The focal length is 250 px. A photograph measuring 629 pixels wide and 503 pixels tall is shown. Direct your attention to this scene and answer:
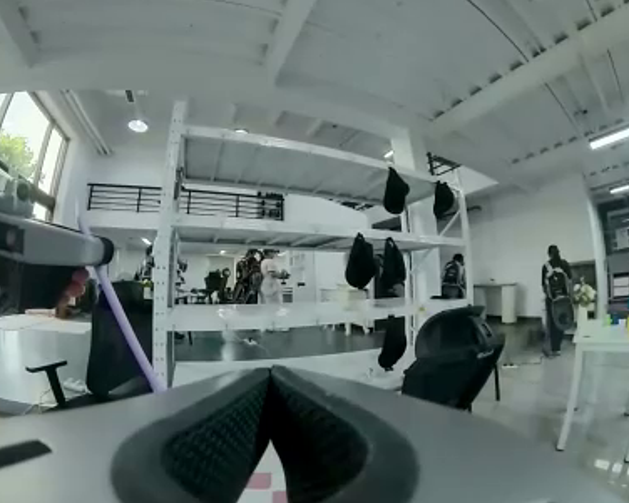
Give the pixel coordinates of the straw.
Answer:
[127,335]

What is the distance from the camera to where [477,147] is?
9.433 ft

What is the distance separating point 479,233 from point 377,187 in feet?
12.017

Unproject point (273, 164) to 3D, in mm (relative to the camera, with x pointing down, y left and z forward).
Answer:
(-483, 219, 1339)

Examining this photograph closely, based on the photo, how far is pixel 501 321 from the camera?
401.9cm

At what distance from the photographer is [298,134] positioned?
21.417 ft

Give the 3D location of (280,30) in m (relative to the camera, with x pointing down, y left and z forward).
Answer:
(-1.429, 0.170, 1.312)

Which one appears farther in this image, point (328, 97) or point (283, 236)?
point (328, 97)

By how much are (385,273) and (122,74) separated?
226.8 cm

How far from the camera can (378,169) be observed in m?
1.457

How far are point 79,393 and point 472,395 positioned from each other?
7.405ft

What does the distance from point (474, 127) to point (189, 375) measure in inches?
136.81

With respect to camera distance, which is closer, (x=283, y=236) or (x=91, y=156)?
(x=283, y=236)

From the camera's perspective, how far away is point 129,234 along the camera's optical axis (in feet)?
19.105

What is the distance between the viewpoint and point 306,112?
198.0 cm

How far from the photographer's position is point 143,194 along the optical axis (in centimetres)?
572.8

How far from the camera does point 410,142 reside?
7.394 feet
